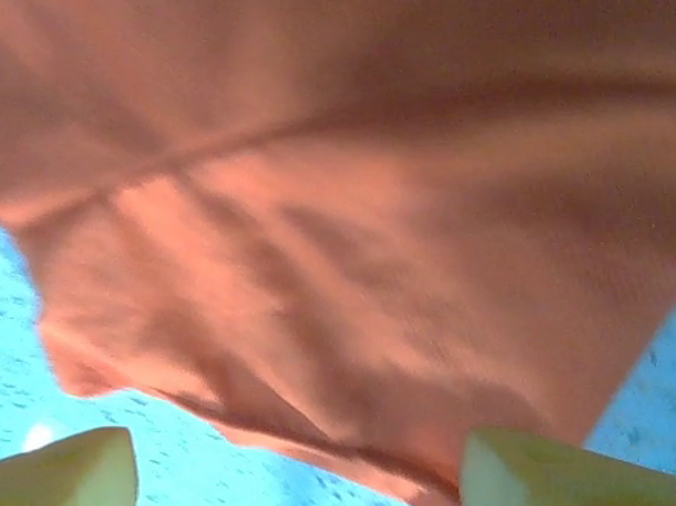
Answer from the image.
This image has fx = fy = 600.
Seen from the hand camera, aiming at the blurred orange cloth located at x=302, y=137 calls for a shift up.
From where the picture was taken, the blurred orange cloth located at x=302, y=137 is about 14.0 cm away.
